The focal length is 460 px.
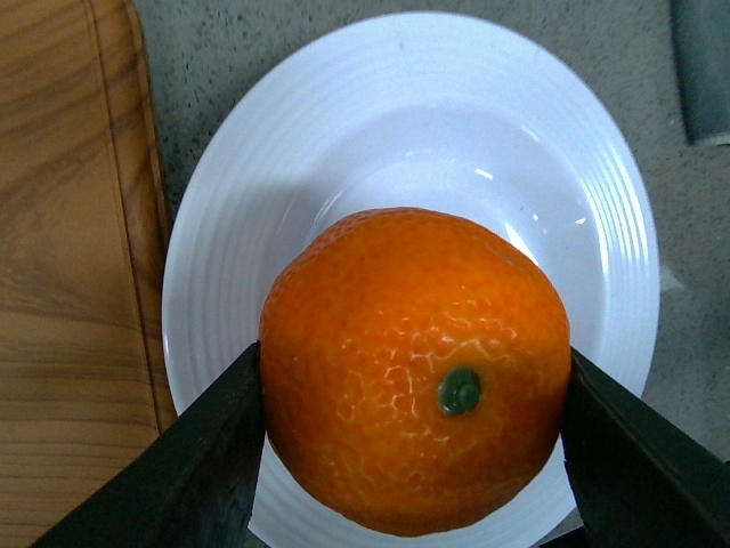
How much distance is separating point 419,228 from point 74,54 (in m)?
0.130

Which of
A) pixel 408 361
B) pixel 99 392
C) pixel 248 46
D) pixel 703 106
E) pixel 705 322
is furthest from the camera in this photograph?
pixel 705 322

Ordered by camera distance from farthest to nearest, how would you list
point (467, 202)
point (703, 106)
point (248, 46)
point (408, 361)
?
point (703, 106) > point (467, 202) > point (248, 46) > point (408, 361)

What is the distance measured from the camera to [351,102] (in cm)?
16.1

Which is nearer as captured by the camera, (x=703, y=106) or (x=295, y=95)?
(x=295, y=95)

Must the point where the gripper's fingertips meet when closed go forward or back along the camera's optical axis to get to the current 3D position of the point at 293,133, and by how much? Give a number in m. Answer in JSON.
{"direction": "forward", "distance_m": 0.050}

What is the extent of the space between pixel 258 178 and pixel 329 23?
0.280ft

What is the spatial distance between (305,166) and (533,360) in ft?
0.346

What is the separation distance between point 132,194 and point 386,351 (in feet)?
0.380

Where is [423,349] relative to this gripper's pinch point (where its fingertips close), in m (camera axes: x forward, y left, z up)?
(-0.024, 0.000, 0.007)

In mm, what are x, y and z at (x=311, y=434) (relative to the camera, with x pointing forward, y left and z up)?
(82, 10, -28)

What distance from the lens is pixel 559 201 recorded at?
21.2 centimetres

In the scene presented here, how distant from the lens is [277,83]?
0.477 feet

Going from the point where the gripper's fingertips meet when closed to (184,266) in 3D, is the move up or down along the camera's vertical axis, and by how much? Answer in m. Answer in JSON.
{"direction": "up", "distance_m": 0.023}

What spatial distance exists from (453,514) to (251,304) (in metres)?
0.096

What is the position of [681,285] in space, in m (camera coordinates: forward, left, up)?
(0.289, -0.203, -0.003)

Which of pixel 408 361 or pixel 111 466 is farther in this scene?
pixel 111 466

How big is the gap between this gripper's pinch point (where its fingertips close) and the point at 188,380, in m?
0.079

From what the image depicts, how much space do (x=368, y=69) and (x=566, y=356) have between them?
0.120 metres

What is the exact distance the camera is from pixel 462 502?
0.084 m

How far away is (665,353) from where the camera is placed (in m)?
0.285

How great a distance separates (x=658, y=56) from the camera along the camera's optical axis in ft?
0.888

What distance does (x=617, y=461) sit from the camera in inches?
2.97

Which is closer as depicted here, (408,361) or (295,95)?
(408,361)

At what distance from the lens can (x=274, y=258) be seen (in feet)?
0.528

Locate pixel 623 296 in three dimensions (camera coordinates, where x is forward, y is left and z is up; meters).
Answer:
(0.225, -0.129, -0.008)

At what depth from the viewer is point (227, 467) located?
0.073 metres
